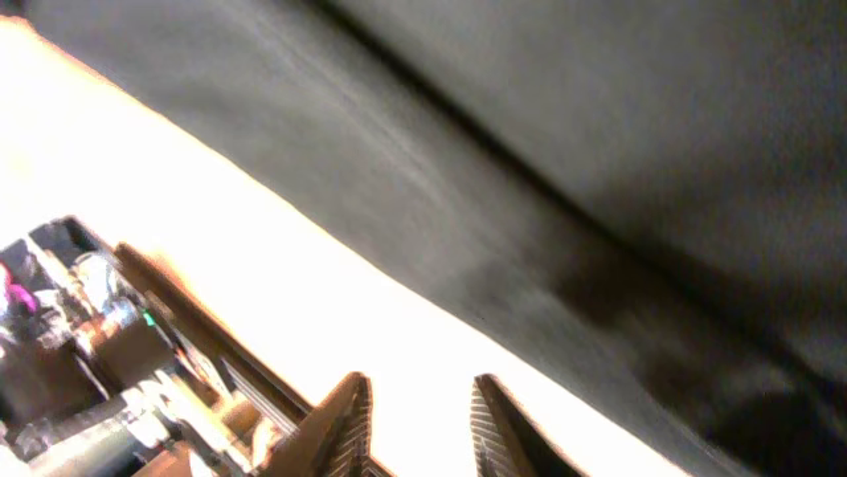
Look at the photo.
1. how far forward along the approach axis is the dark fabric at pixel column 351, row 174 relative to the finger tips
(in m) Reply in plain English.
The remaining forward travel before the fingers are even with the dark fabric at pixel column 351, row 174 is 0.06 m.
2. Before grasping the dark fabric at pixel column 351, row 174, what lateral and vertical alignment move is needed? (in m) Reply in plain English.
To aim the arm at the dark fabric at pixel column 351, row 174, jog it 0.02 m left and 0.03 m up.
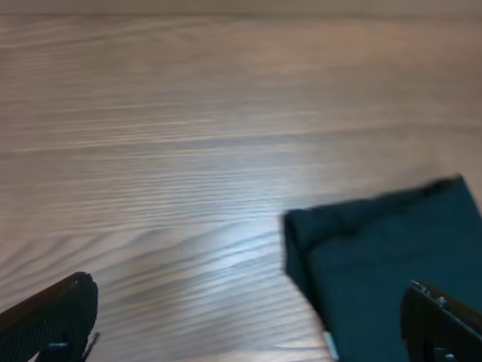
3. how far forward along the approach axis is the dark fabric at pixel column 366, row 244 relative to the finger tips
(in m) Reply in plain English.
The remaining forward travel before the fingers are even with the dark fabric at pixel column 366, row 244 is 0.21 m.
